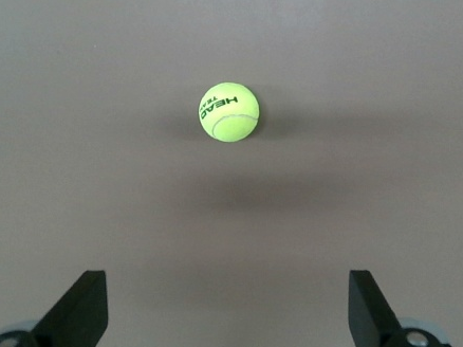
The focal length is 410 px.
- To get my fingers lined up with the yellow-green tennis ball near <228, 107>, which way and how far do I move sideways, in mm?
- Left by 17 millimeters.
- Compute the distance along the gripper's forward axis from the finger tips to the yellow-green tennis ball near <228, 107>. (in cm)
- 27.3 centimeters.
